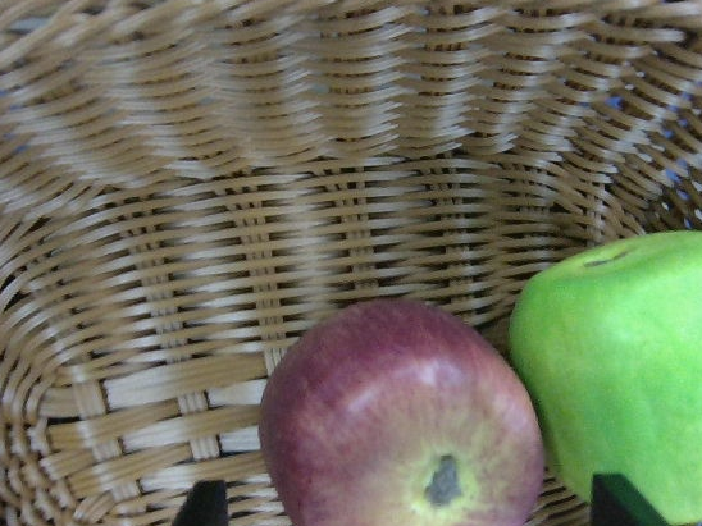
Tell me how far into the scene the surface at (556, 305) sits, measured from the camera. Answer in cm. 17.1 cm
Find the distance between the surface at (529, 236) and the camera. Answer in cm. 21.2 cm
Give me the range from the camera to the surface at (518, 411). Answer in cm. 15.2 cm
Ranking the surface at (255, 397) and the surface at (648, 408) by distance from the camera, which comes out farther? the surface at (255, 397)
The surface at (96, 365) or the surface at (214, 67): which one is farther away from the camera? the surface at (96, 365)
